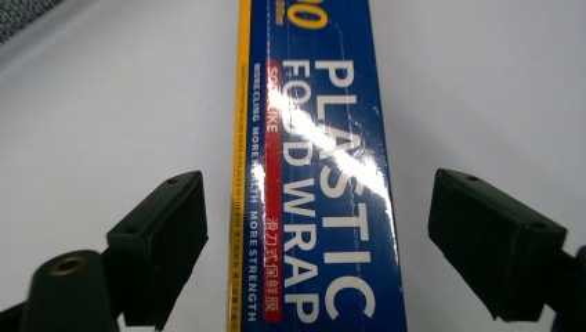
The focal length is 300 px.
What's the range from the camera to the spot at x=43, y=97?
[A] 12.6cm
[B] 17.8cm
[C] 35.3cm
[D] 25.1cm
B
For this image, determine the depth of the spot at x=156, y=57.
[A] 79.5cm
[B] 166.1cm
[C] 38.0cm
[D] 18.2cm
D
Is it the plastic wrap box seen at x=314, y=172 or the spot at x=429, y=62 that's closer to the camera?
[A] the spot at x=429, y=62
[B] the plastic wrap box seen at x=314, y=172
B
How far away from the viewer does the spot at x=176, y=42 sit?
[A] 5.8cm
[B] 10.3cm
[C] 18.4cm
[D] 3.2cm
C
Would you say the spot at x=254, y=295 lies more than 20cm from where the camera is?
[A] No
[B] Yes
A
